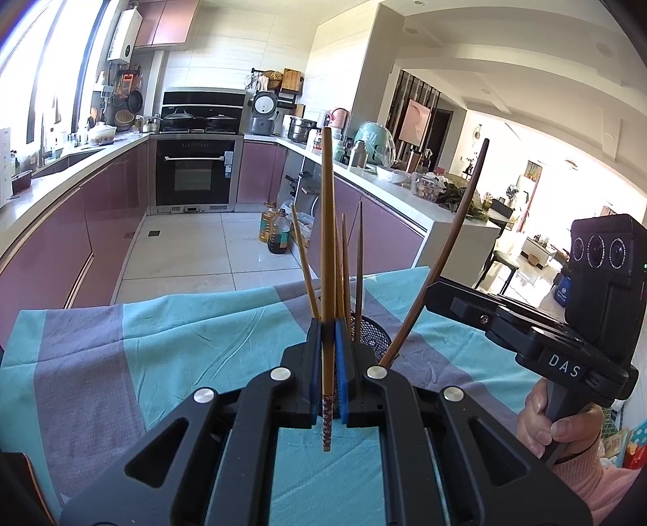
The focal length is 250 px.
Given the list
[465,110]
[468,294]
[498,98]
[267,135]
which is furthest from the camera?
[465,110]

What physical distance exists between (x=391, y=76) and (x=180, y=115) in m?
2.585

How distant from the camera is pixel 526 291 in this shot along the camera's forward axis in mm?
2972

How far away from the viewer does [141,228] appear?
1.666 m

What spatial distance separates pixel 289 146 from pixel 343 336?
1.938 metres

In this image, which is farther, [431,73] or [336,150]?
[431,73]

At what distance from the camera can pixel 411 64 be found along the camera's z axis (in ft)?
7.528

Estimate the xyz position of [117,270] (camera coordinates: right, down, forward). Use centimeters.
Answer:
(-120.1, 4.8, 105.7)

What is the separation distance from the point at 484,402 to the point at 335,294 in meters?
0.343

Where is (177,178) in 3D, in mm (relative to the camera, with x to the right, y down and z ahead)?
(-1318, -737, 1837)

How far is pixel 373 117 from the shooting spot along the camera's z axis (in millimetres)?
1647

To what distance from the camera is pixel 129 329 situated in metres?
0.241

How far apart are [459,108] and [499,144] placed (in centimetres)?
112.1

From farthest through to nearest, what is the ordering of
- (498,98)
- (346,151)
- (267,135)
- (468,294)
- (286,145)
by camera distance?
(498,98)
(267,135)
(286,145)
(346,151)
(468,294)

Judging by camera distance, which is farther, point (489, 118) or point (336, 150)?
point (489, 118)

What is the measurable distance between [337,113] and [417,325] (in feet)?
5.339

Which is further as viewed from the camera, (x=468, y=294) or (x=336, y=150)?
(x=336, y=150)

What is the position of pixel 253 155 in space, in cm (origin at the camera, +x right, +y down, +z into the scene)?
(-65.7, -95.6, 204.6)

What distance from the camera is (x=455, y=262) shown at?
921 mm

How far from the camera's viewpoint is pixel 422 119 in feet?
10.124

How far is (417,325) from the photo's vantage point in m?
0.407

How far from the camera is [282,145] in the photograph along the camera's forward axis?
2023 millimetres

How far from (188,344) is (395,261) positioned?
77.5 cm
